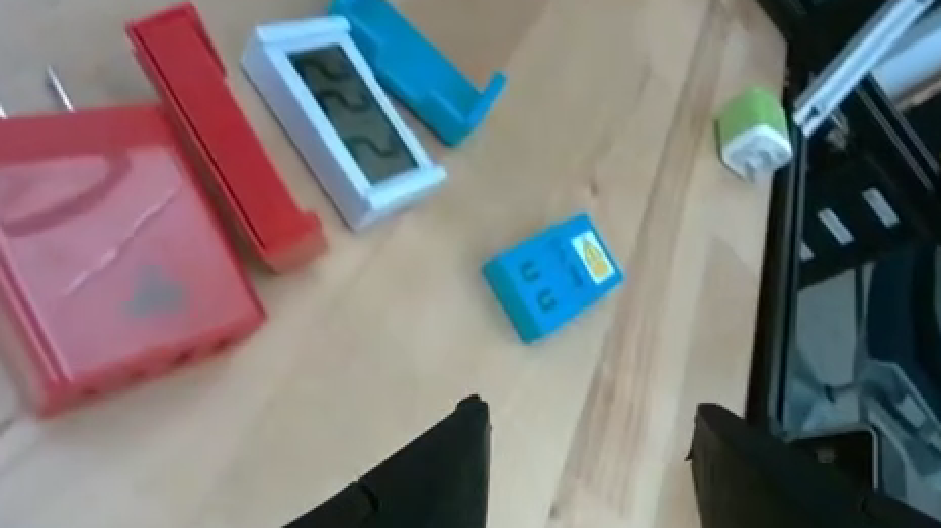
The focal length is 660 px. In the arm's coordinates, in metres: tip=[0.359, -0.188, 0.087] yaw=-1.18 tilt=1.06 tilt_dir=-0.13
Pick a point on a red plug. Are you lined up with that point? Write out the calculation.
Red plug: at (88, 278)
Going straight down, the gripper lands at: (329, 519)
Offset right in the image: about -0.070 m
Offset up in the image: about 0.031 m
Image right, in the arm's axes = (cos(yaw), sin(yaw)) = (cos(-1.18), sin(-1.18)) = (0.381, -0.925)
Image up, in the arm's axes = (-sin(yaw), cos(yaw)) = (0.925, 0.381)
Move = offset right * image right + offset up * image up = -0.070 * (0.381, -0.925) + 0.031 * (0.925, 0.381) = (0.002, 0.077) m
New position = tip + move = (0.359, -0.188) + (0.002, 0.077) = (0.361, -0.111) m
Distance to move = sqrt(0.002^2 + 0.077^2) = 0.077 m
Lined up (within 0.02 m)? 0.077 >= 0.02, so no
